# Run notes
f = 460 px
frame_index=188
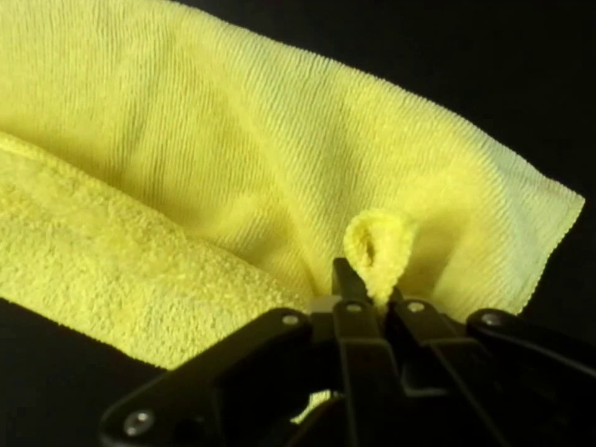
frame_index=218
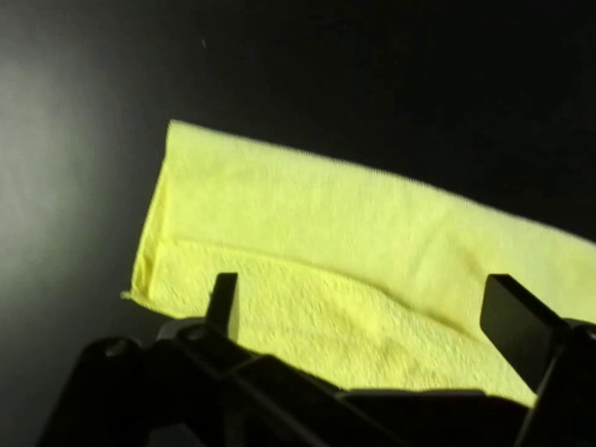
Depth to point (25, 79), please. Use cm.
around 31.4 cm

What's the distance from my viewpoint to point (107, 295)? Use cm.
around 33.8 cm

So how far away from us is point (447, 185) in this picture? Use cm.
around 31.9 cm

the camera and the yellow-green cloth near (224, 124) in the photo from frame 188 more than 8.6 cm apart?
yes

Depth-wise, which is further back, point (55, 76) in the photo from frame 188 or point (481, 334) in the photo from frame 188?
point (55, 76) in the photo from frame 188

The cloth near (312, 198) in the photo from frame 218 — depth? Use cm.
around 31.9 cm

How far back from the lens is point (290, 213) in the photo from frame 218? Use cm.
around 32.0 cm

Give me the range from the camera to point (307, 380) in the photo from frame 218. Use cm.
around 9.1 cm

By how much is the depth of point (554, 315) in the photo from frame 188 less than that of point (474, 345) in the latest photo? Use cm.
12.0 cm

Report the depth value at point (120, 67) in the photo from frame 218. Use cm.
around 31.1 cm

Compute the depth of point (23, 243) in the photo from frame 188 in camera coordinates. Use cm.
around 18.4 cm

